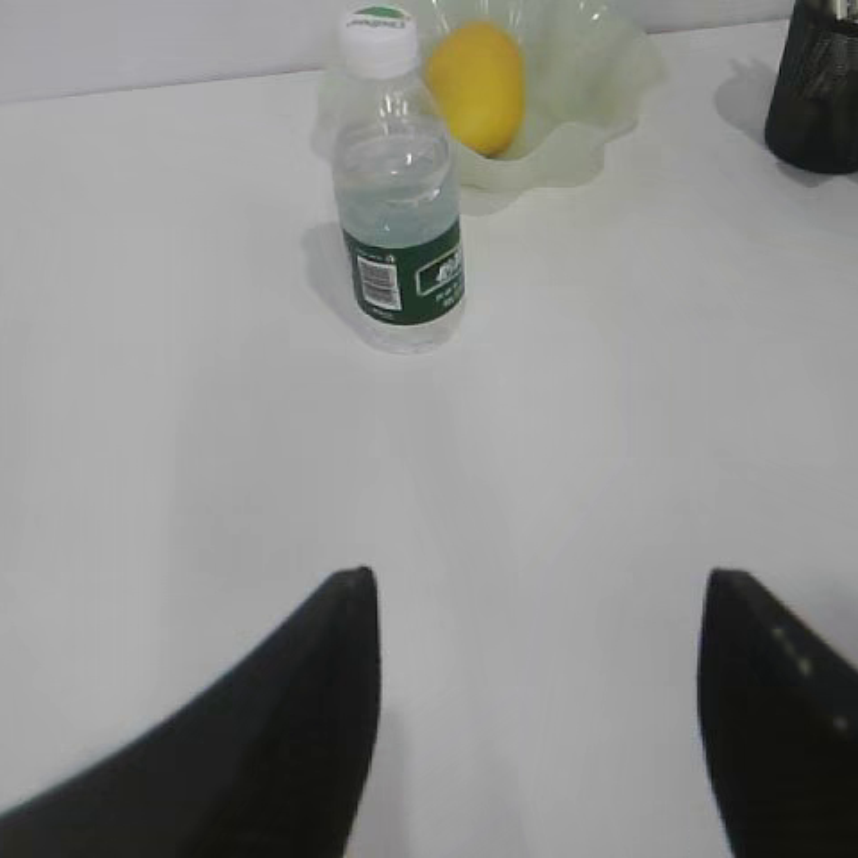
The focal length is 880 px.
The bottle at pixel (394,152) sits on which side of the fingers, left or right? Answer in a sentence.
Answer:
Measured against the claw, the bottle at pixel (394,152) lies left.
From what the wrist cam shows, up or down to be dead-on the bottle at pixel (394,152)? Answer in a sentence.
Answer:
In the gripper's camera frame, the direction toward the bottle at pixel (394,152) is up.
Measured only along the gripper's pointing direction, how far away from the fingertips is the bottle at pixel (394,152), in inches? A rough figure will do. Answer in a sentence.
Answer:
The forward offset of the bottle at pixel (394,152) from the gripper's fingertips along the gripper's pointing direction is 12 inches.
